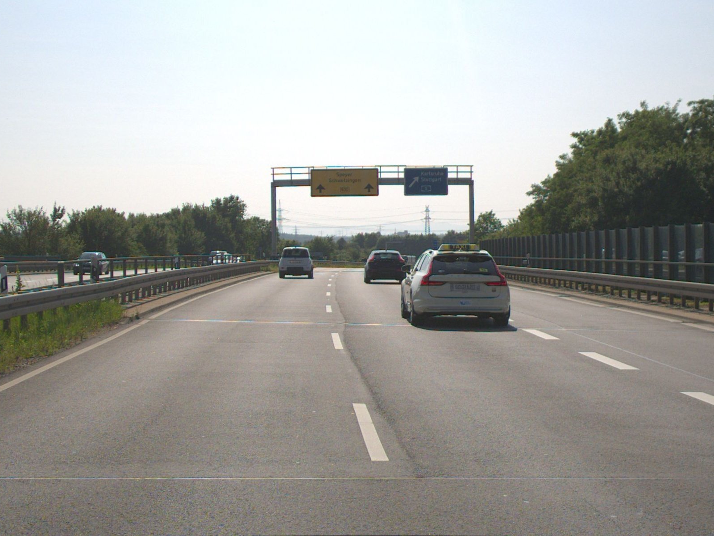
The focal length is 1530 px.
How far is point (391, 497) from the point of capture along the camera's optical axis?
30.6 ft

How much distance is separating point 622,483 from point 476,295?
17.5 m

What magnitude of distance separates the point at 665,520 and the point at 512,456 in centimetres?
259

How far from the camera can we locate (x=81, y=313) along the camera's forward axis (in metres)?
26.5

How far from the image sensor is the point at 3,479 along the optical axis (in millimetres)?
9968

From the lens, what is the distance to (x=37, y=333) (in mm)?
22494

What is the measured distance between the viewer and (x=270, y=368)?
19.0 metres

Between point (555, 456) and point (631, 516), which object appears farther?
point (555, 456)

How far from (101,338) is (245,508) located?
16016mm

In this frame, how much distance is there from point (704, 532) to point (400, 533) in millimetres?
1644

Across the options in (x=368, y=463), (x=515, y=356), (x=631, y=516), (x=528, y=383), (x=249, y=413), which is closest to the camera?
(x=631, y=516)

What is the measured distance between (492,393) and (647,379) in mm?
2852

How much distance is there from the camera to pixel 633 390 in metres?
16.7

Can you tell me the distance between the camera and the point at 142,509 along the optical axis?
8.92 m

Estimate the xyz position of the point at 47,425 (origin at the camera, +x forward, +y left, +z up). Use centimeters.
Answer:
(1291, 261, -132)

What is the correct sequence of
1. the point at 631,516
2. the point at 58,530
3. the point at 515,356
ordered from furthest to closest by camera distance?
1. the point at 515,356
2. the point at 631,516
3. the point at 58,530

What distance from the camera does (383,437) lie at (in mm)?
12282

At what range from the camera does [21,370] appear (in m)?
18.2

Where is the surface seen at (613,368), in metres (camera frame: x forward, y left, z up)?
(19.64, -3.30, -1.28)

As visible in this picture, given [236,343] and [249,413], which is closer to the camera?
[249,413]

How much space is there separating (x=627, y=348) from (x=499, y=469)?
13591mm

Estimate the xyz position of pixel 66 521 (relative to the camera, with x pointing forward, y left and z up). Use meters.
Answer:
(8.38, 1.59, -1.38)

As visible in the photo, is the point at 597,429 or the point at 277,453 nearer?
the point at 277,453
